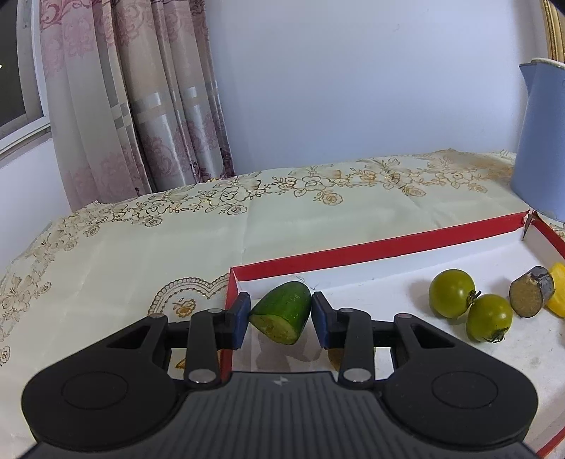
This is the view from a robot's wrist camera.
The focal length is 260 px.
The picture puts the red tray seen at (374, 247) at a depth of 7.8 inches.
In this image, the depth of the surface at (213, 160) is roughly 35.7 inches.
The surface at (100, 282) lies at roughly 9.8 inches from the camera.
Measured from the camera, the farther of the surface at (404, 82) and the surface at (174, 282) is the surface at (404, 82).
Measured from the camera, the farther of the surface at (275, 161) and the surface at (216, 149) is the surface at (275, 161).
